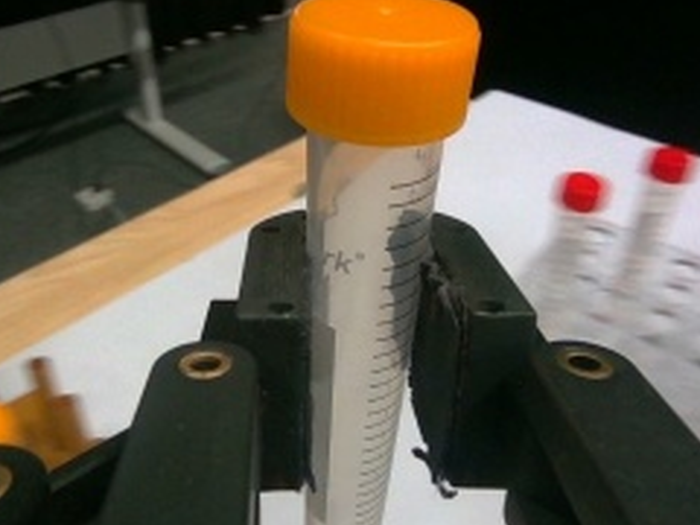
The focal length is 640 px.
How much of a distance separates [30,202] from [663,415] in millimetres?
1737

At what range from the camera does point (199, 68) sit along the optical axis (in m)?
2.27

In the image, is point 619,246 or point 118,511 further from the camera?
point 619,246

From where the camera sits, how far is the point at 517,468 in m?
0.08

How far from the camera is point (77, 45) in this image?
5.314 ft

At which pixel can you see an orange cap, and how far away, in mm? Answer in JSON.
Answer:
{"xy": [383, 74], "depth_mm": 60}

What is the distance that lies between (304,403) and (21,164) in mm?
1896

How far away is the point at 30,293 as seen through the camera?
0.44 metres

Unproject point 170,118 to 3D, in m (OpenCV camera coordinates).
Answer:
(-0.565, -0.454, 1.942)

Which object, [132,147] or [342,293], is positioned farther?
[132,147]

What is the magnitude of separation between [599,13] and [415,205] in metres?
1.11

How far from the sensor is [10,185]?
5.347 feet

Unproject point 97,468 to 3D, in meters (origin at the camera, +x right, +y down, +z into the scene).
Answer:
(-0.027, 0.022, 0.066)

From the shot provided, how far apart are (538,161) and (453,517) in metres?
0.35

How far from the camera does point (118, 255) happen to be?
0.48m

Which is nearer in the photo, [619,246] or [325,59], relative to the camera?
[325,59]

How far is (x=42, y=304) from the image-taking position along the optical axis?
0.43 m

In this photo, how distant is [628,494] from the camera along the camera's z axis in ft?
0.18
